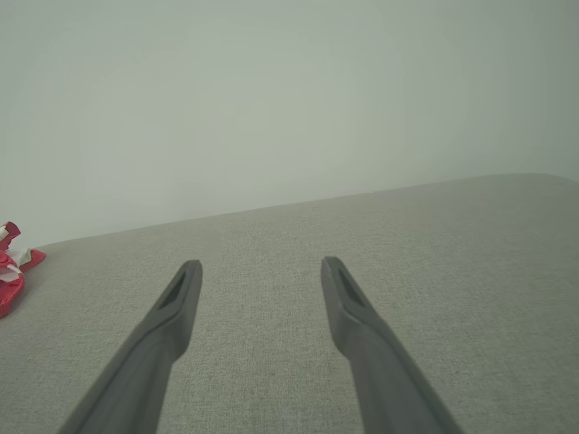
What's the camera depth reading for pixel (378, 100) (millimeters)? Answer in JSON. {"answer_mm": 593}
Which is closest to the camera between pixel (181, 87) and pixel (312, 316)? Answer in JSON. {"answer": "pixel (312, 316)"}
Who's closer to the camera, pixel (243, 36) or pixel (175, 393)? Answer in JSON. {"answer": "pixel (175, 393)"}
Based on this photo, what's the distance between pixel (312, 316) and pixel (436, 72) (millimeters)? Answer in JSON. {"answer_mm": 518}
